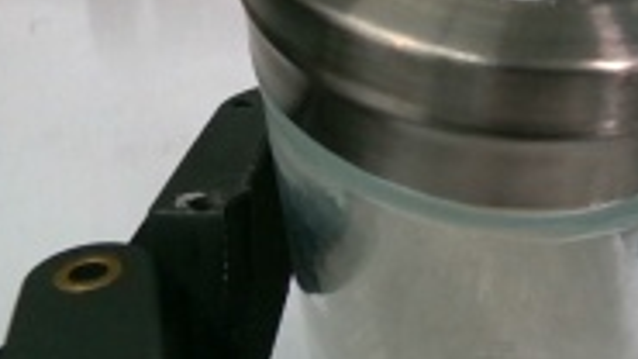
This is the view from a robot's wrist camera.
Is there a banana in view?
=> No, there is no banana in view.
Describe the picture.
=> A close-up shows a clear container with a shiny metal top beside a black gripper part, against a pale background.
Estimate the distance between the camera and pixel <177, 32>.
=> 10.1 inches
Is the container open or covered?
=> Covered
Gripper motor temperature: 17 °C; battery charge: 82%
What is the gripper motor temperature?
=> The gripper motor temperature is 17 °C.
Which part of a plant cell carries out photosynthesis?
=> The chloroplast
